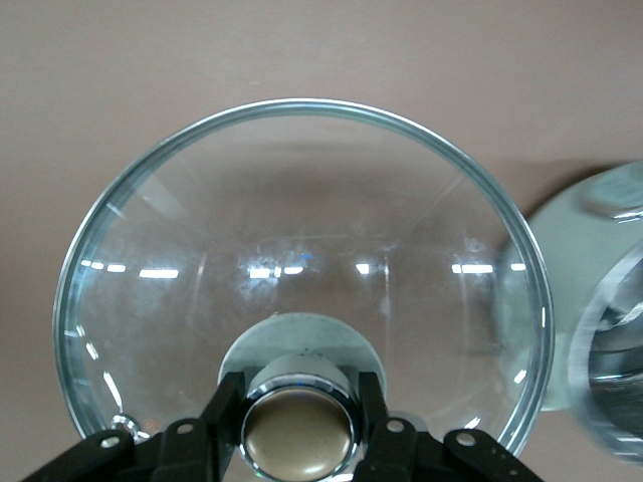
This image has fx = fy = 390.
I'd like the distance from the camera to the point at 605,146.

36.3cm

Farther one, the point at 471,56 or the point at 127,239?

the point at 471,56

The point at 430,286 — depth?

33.0cm

